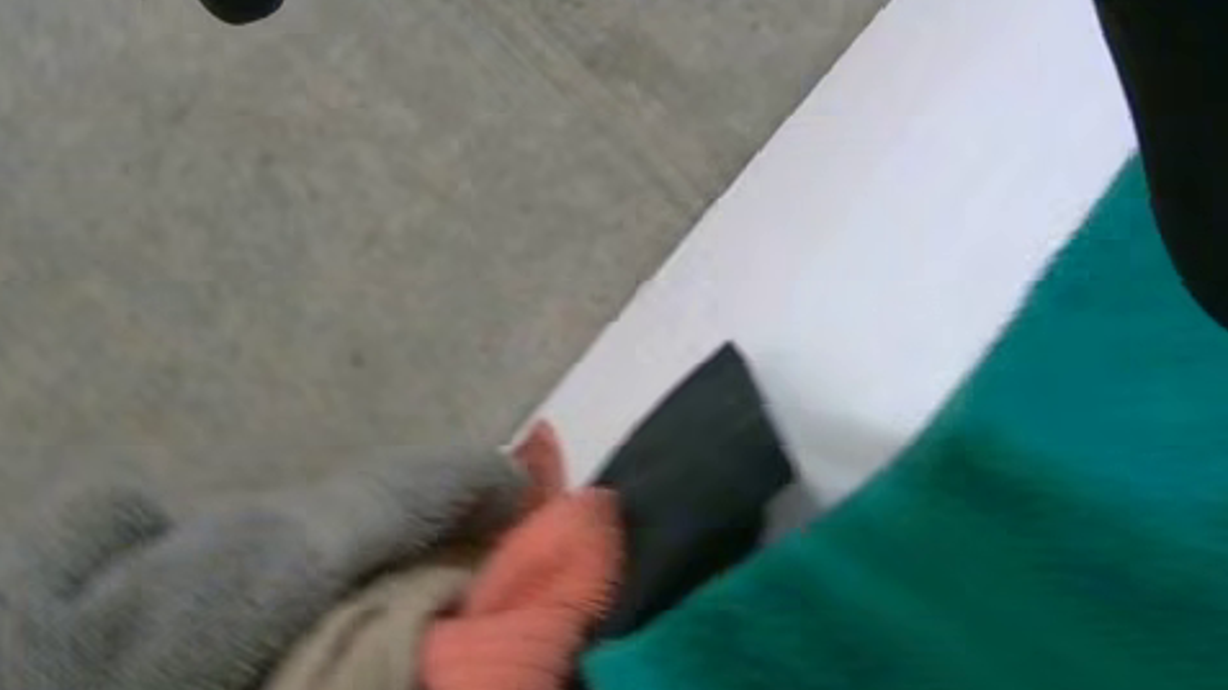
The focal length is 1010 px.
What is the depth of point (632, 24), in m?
0.626
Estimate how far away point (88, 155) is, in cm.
53.0
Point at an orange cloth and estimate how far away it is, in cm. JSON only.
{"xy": [495, 662], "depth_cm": 26.0}
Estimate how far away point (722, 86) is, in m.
0.648
